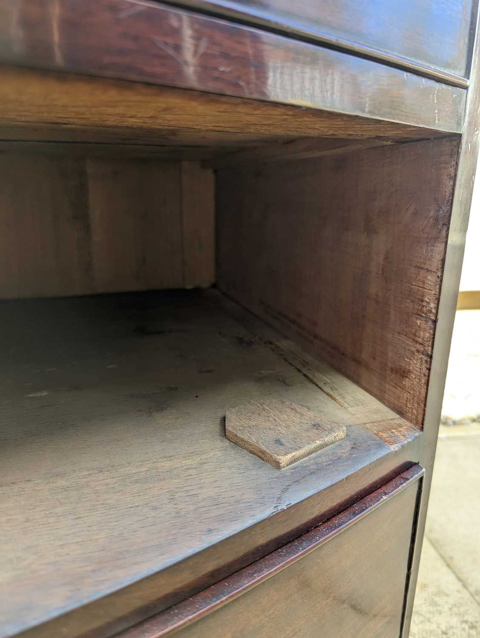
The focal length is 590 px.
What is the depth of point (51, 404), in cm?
25.8
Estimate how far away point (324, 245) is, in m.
0.298
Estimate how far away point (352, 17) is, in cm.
18.8
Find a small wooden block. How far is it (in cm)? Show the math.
Position in the image: (279, 431)
Edge pixels: (225, 424), (343, 437)
Apparent span = √((343 - 225)² + (437 - 424)²) = 119 px
Actual span ≈ 4.8 cm
Distance = focal length · actual span / apparent span = 590 · 4.8 / 119 = 23.8 cm
